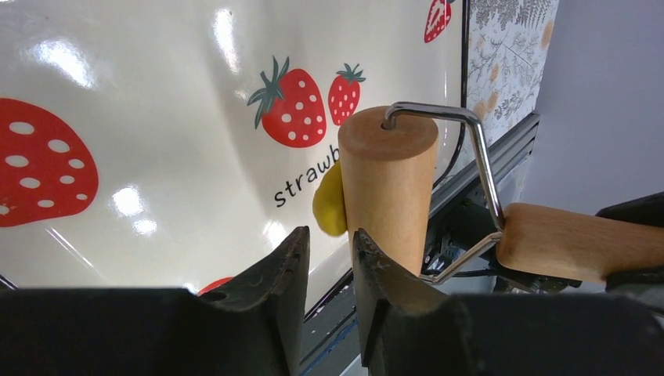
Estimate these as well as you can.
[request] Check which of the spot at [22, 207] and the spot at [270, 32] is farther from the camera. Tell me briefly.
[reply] Probably the spot at [270, 32].
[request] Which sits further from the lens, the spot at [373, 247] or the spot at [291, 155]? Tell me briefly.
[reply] Probably the spot at [291, 155].
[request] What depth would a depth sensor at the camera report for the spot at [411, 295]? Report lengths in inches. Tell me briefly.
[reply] That's 2.9 inches.
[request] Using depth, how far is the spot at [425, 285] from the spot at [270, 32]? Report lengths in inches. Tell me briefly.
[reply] Around 6.3 inches, point to point.
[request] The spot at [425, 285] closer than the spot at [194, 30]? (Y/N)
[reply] Y
